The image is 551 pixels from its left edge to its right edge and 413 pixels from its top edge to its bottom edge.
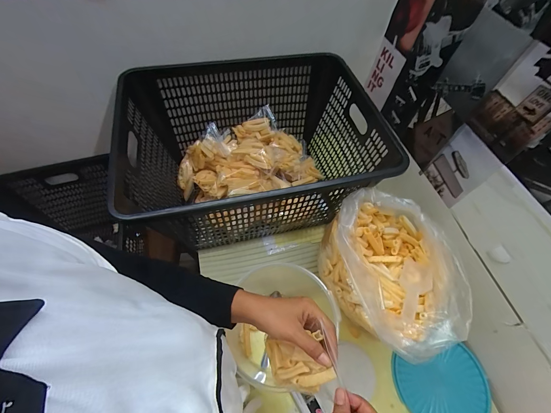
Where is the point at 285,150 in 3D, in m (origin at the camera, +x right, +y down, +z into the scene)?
(0.030, -0.174, 0.777)

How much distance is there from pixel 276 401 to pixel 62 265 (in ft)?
1.739

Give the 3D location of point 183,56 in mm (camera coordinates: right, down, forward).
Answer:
(-233, -382, 641)

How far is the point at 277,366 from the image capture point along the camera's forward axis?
1.220 feet

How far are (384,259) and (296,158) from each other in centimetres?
39.4

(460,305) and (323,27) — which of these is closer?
(460,305)

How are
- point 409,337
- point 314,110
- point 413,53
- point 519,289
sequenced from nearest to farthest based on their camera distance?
point 409,337, point 519,289, point 413,53, point 314,110

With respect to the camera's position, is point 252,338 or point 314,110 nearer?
point 252,338

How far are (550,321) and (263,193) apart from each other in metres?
0.543

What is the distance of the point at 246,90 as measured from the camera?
28.28 inches

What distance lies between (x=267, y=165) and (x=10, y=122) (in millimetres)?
673

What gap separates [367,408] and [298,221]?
406mm

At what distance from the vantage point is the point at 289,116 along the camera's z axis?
82.0cm

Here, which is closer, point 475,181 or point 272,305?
point 272,305

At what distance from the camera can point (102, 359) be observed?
0.193m

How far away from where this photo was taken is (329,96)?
755 millimetres

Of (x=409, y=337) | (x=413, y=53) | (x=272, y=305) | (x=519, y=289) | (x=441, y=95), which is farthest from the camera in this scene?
(x=413, y=53)

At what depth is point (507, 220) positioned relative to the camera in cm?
47.7

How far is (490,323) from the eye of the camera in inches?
21.05

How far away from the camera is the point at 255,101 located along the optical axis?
0.753 metres

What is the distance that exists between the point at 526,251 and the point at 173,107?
0.839 meters

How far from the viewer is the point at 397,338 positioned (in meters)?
0.384

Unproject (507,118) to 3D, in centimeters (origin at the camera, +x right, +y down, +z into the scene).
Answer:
(40.6, -15.4, 44.2)
